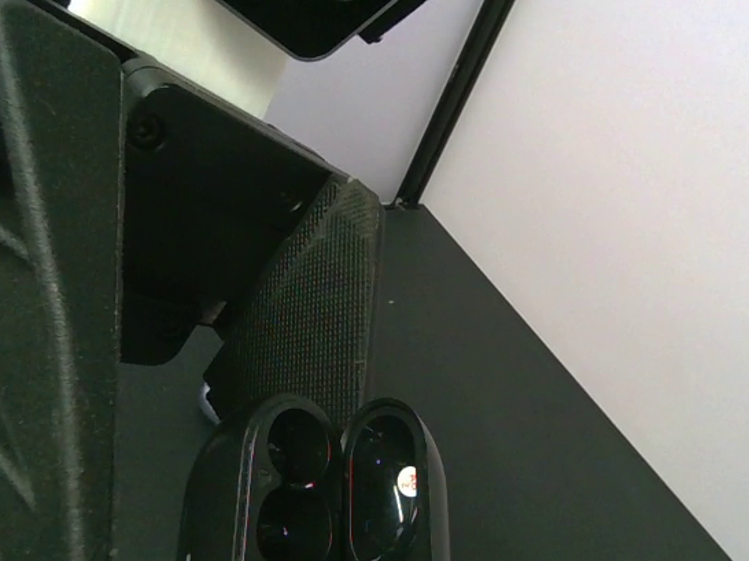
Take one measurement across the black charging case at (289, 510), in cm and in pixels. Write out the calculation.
True span ~ 4.6 cm
Edge pixels: (184, 510), (446, 510)
Span in pixels = 446 - 184 = 262 px
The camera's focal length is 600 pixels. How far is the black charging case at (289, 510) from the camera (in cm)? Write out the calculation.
Depth = focal length * true span / span in pixels = 600 * 4.6 / 262 = 10.5 cm
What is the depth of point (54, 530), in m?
0.066
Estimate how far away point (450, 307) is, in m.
0.795
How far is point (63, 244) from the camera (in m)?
0.077
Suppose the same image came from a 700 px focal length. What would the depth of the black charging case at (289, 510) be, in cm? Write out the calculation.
Depth = focal length * true span / span in pixels = 700 * 4.6 / 262 = 12.3 cm
